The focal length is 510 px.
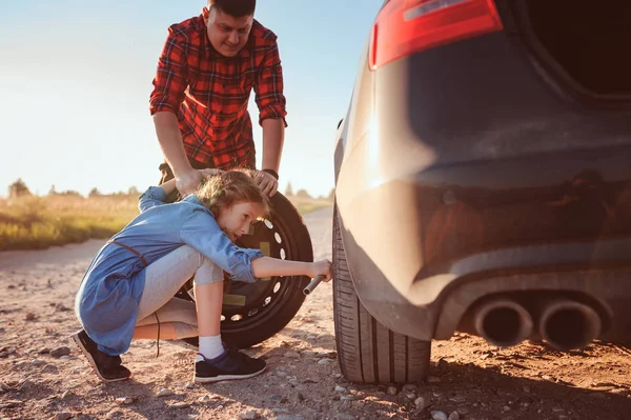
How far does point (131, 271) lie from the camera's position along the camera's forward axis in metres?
2.34

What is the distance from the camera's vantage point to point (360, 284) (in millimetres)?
1504

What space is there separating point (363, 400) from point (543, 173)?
1204 mm

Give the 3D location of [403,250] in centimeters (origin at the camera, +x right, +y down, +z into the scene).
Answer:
(22, 10, 130)

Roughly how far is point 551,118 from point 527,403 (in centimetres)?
121

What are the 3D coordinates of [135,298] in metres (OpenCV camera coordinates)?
(-0.81, 0.40, 2.30)

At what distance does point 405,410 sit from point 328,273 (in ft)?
2.14

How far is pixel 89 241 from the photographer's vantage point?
9.62m

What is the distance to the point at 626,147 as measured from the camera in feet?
3.76

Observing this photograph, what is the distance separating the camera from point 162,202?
9.18 ft

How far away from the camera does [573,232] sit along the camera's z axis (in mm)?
1168

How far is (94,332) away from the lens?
2275mm

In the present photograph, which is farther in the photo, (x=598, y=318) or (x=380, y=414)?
(x=380, y=414)

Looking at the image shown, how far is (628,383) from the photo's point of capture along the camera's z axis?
2084 millimetres

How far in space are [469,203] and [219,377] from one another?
5.07ft

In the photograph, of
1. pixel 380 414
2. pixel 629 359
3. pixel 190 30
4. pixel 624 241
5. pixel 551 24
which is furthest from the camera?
pixel 190 30

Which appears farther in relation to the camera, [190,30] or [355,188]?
[190,30]

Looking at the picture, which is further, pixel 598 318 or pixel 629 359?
pixel 629 359

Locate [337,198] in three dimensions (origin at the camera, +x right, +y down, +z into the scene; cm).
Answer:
(7, -4, 169)

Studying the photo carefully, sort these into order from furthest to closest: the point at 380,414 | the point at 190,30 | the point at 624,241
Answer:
1. the point at 190,30
2. the point at 380,414
3. the point at 624,241

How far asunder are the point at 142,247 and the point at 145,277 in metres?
0.15

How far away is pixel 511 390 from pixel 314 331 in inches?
55.8

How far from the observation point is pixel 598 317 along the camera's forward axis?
1173mm
